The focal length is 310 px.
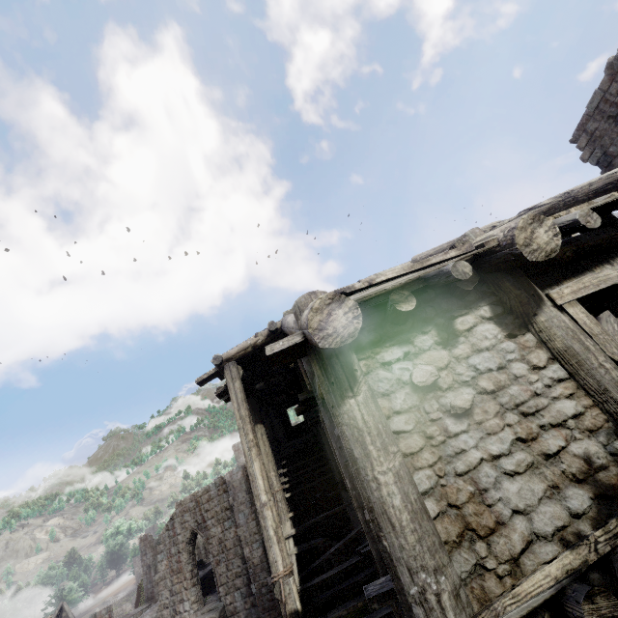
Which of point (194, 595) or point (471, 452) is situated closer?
point (471, 452)

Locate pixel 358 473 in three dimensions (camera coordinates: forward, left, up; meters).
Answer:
(3.04, -0.49, -1.62)

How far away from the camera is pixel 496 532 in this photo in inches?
107

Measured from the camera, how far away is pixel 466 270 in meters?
3.45

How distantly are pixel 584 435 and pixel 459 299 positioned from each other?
6.11 feet

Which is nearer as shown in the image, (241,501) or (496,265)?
(496,265)

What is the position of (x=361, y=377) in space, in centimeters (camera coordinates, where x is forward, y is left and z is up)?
(347, -59, -76)

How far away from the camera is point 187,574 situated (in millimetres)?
18672

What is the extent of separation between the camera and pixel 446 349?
3709 mm

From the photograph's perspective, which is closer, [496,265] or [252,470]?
[496,265]

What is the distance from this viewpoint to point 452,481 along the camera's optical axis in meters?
2.96

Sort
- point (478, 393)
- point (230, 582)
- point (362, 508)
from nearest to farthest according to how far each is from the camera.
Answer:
point (478, 393), point (362, 508), point (230, 582)

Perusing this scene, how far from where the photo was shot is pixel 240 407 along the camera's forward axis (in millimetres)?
8367

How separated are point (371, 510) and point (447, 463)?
88cm

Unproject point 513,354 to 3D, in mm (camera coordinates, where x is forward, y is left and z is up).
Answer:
(3613, -2388, -536)

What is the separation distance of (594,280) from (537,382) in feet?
6.10

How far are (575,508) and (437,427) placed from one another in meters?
1.27

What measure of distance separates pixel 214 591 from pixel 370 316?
2732 centimetres

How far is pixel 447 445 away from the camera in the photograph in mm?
3137

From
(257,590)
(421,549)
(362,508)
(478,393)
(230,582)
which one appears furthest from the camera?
(230,582)

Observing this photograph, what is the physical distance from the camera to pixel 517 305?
12.6 ft

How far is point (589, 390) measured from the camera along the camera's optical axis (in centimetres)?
329

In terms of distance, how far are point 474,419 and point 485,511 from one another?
0.82 m
